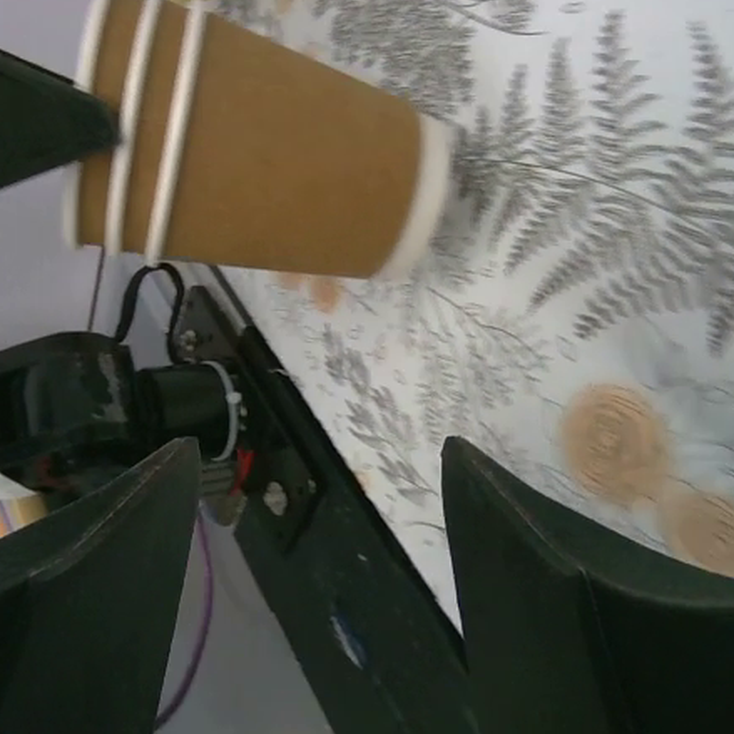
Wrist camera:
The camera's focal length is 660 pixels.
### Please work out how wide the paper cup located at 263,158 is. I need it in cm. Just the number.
7.0

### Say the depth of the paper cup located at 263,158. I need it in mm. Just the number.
197

